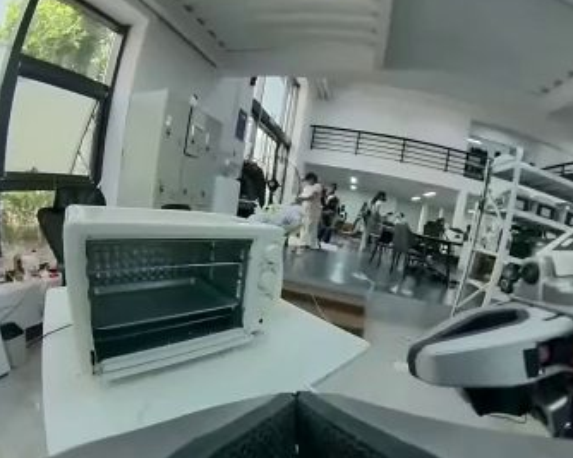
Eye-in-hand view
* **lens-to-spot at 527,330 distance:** 0.1 metres.
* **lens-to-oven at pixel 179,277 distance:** 0.7 metres.
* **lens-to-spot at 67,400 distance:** 0.3 metres.
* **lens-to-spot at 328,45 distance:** 2.6 metres.
